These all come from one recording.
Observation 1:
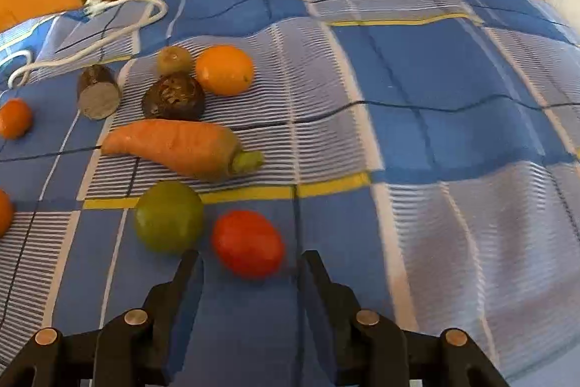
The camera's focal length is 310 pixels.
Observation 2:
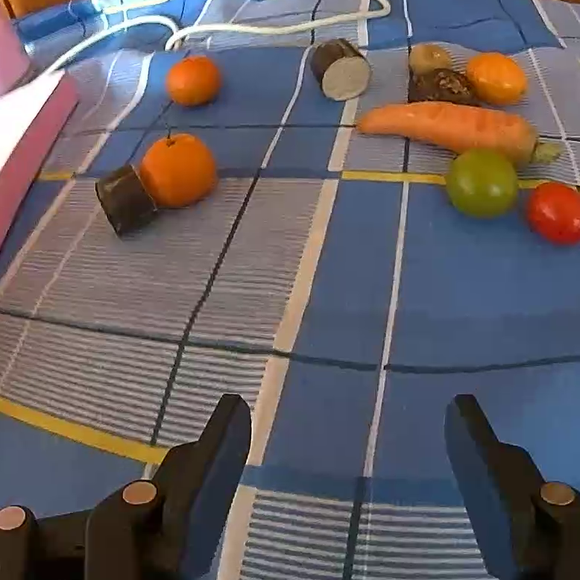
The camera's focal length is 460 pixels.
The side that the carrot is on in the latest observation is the right.
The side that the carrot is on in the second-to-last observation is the left.
